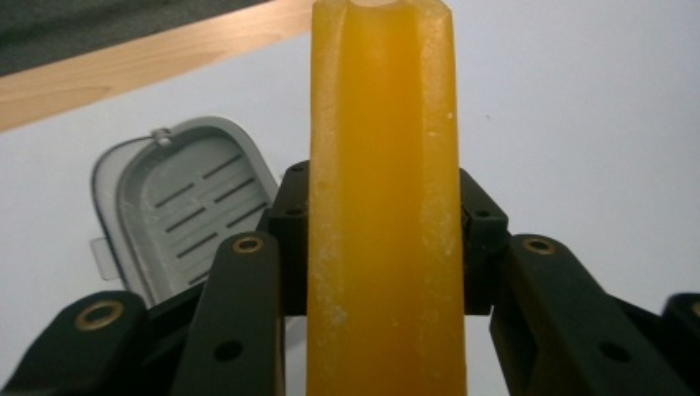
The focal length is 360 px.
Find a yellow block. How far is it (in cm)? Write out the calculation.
Location: (385, 231)
Edge pixels: (311, 198), (458, 198)
Size in pixels = 458 - 311 = 147 px
True size ≈ 3.1 cm
Depth = focal length × true size / size in pixels = 360 × 3.1 / 147 = 7.6 cm
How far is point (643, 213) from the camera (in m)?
0.26
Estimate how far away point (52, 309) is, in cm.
19.7
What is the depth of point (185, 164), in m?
0.20
